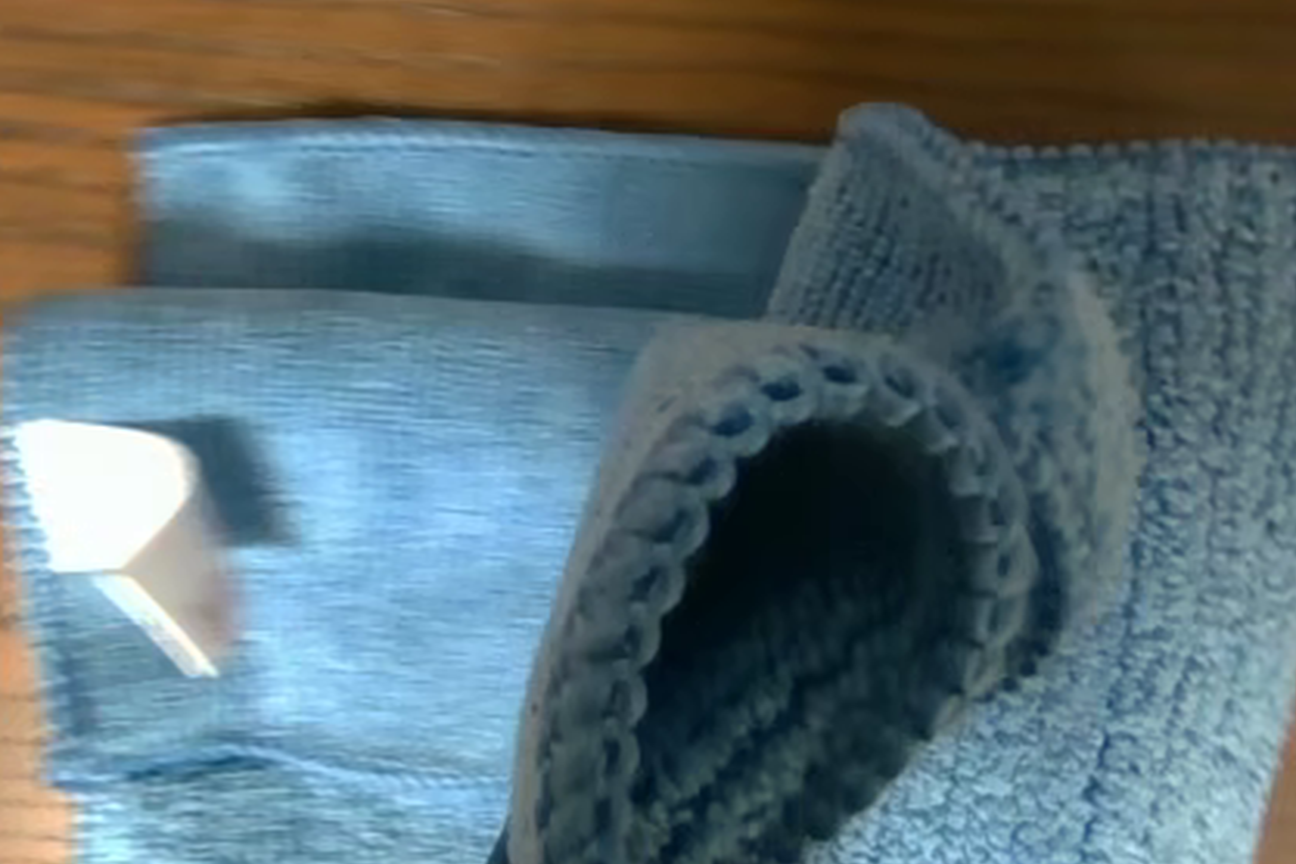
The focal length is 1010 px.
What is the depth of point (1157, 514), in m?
0.114
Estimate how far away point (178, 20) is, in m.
0.138
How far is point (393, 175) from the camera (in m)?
0.141
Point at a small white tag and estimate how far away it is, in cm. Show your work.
Pixel: (113, 477)
Edges: (49, 566), (209, 525)
Span in the image = √((209 − 49)² + (566 − 525)²) = 165 px
Physical span ≈ 2.2 cm
Distance from the camera = focal length × physical span ÷ span in the image = 1010 × 2.2 ÷ 165 = 13.5 cm
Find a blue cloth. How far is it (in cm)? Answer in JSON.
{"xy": [1073, 452], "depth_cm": 9.5}
